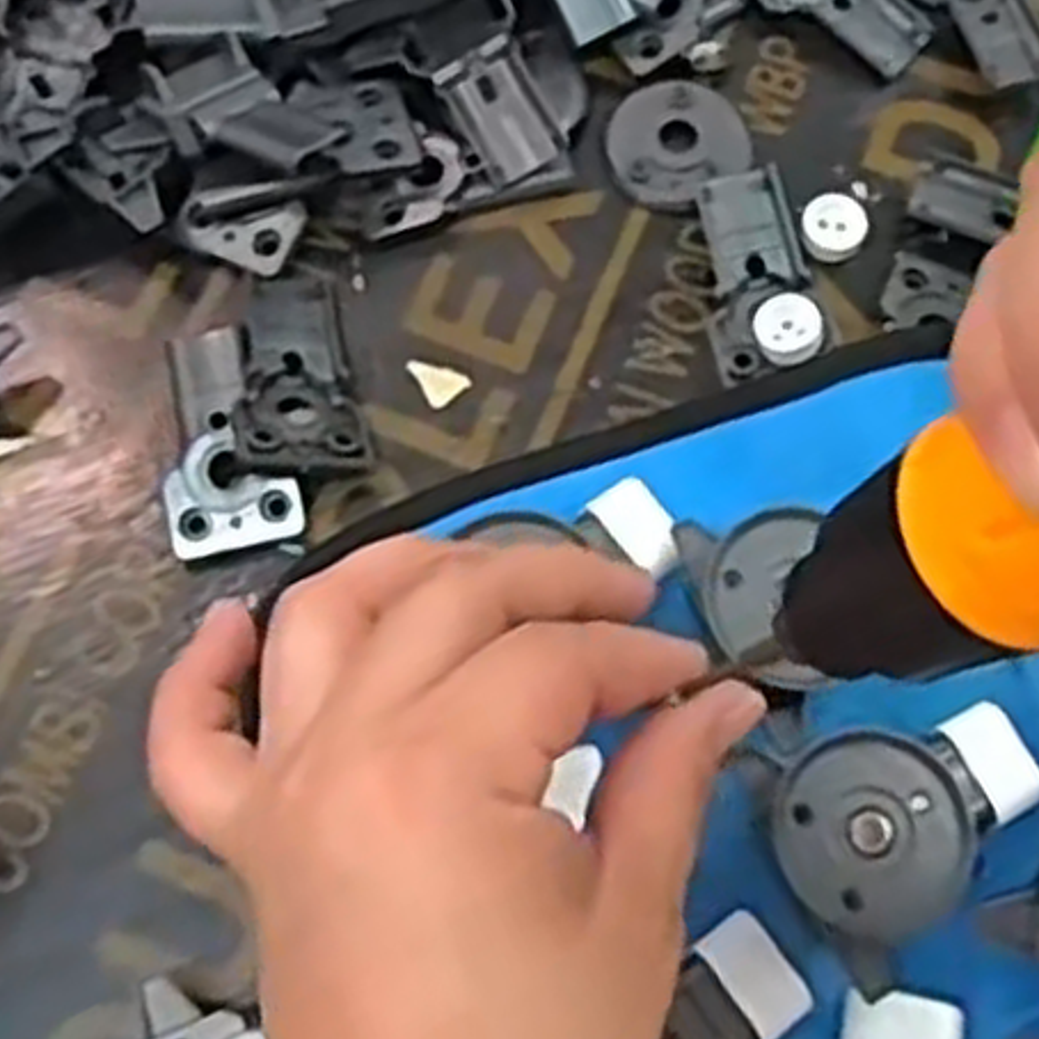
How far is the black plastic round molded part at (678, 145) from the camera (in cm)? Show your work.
Edges: (603, 145), (752, 145)
Physical size ~ 4.2 cm
Size in the image = 752 - 603 = 149 px
Focal length ~ 1580 px
Depth = focal length * physical size / size in the image = 1580 * 4.2 / 149 = 44.5 cm
